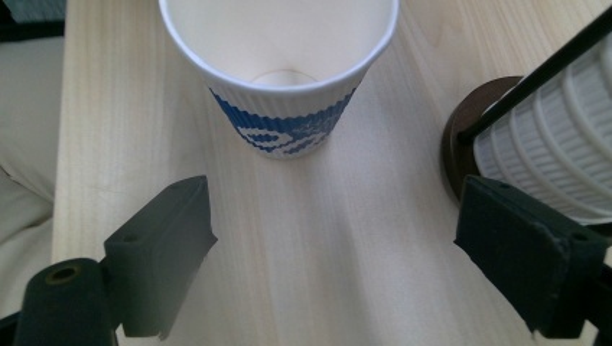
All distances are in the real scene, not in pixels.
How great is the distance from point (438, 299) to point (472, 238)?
0.087 metres

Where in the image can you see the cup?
(280,87)

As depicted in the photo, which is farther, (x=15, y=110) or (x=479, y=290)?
(x=15, y=110)

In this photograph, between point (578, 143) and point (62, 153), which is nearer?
point (578, 143)

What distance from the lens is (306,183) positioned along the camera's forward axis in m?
0.175

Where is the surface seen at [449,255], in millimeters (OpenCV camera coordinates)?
(77, 45, 167)

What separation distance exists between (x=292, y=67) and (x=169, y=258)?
0.145 m

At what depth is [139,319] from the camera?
6.6cm

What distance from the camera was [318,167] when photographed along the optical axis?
0.178 meters

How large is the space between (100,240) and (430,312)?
0.172 m

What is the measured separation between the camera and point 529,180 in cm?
14.1

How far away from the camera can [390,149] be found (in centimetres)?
18.4

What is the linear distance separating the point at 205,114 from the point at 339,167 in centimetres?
8.4

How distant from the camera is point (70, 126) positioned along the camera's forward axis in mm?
177

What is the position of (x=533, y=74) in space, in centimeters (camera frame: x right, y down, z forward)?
(8.9, -3.9, 12.2)

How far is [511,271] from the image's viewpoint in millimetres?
75

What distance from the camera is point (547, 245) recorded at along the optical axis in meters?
0.064

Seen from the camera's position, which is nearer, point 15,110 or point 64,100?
point 64,100
